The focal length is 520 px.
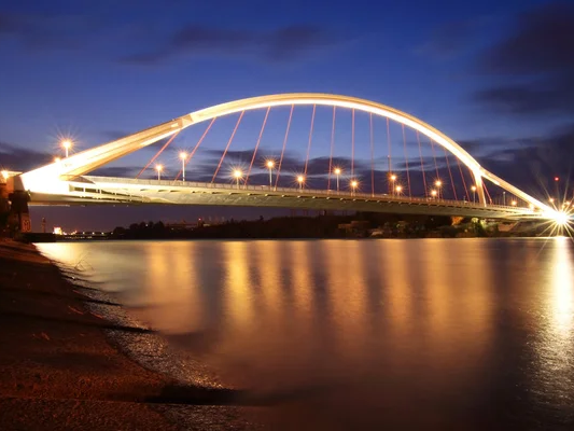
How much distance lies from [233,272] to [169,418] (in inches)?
820

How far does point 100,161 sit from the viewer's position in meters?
49.5

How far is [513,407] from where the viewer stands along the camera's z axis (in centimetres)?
510

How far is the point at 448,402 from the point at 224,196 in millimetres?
48742

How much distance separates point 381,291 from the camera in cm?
1646

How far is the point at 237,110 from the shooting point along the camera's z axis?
53.9 metres

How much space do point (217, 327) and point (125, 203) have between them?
4807 cm

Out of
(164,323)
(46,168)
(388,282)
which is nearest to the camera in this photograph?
(164,323)

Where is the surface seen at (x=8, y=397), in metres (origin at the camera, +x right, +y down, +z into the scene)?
(-1.95, 1.27, 3.64)

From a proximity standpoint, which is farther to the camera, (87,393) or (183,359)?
(183,359)

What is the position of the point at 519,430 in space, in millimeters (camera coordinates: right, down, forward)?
(2056, 1899, 4539)

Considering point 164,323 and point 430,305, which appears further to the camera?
point 430,305

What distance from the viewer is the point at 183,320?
34.5ft

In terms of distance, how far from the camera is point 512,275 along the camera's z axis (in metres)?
22.3

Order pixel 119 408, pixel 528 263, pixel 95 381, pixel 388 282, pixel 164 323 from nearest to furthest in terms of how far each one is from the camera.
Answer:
1. pixel 119 408
2. pixel 95 381
3. pixel 164 323
4. pixel 388 282
5. pixel 528 263

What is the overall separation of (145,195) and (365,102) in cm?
2648

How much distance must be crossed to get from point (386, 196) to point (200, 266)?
3561 cm

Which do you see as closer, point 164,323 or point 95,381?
point 95,381

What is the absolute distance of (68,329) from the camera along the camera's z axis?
280 inches

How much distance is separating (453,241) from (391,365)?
2787 inches

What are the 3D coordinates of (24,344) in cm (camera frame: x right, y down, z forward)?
(-281, 138, 556)

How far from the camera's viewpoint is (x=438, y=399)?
5.42m

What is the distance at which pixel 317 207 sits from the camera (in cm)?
6080
